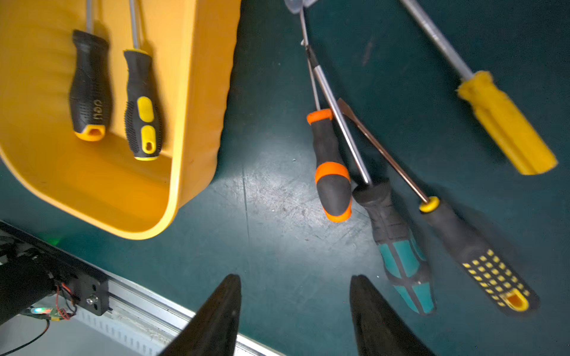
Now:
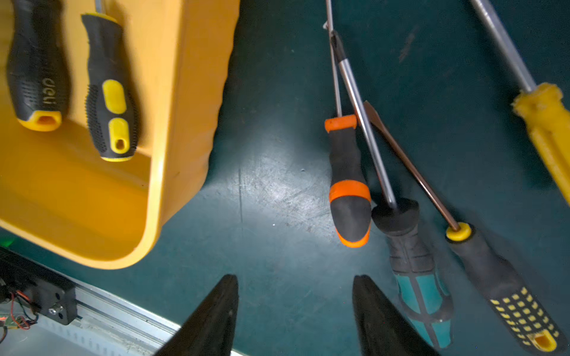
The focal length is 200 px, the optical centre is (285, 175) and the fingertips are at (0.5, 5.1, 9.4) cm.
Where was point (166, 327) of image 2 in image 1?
[184, 315]
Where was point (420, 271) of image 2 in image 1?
[396, 238]
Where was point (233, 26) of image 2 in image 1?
[232, 49]
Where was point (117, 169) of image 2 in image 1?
[147, 170]
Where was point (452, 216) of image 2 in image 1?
[423, 191]
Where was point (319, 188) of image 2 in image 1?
[309, 175]
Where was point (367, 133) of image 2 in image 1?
[341, 123]
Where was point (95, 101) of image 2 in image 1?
[132, 113]
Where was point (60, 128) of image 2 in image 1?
[104, 138]
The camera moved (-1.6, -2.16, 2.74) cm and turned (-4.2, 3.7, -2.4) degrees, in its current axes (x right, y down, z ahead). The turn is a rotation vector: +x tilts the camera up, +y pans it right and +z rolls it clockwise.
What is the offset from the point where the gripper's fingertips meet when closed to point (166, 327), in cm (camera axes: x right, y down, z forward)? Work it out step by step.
In image 1: (184, 315)
Lens distortion: small
With the camera's turn undone = (184, 315) rotated by (4.2, -3.7, 2.4) degrees = (167, 294)
Disparity in y = 294 - 327 = -33 px
Pixels from centre = 294 - 175 = 119 px
Depth = (focal length * move down - pixels from centre * move ahead) / disparity = (200 * (-2.16) - 119 * 2.74) / (-33) = (-432 - 326.06) / (-33) = -758.06 / (-33) = 23.0 cm
Right of the camera: about -13.8 cm
Down from the camera: about 16.3 cm
Offset = (right, down, depth) - fingertips = (-13.8, 16.3, 23.0) - (0.5, 5.1, 9.4) = (-14.3, 11.2, 13.6) cm
Is that point where the fingertips would close? no
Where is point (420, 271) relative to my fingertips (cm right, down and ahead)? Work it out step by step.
In image 1: (396, 238)
Lens distortion: small
With the camera's turn undone = (396, 238) rotated by (4.2, -3.7, 2.4) degrees = (375, 225)
Disparity in y = 225 - 271 = -46 px
Pixels from centre = 225 - 175 = 50 px
Depth = (focal length * move down - pixels from centre * move ahead) / disparity = (200 * (-2.16) - 50 * 2.74) / (-46) = (-432 - 137) / (-46) = -569 / (-46) = 12.4 cm
Right of the camera: about 8.4 cm
Down from the camera: about 5.6 cm
Offset = (right, down, depth) - fingertips = (8.4, 5.6, 12.4) - (0.5, 5.1, 9.4) = (7.9, 0.5, 3.0) cm
Is that point where the fingertips would close? no
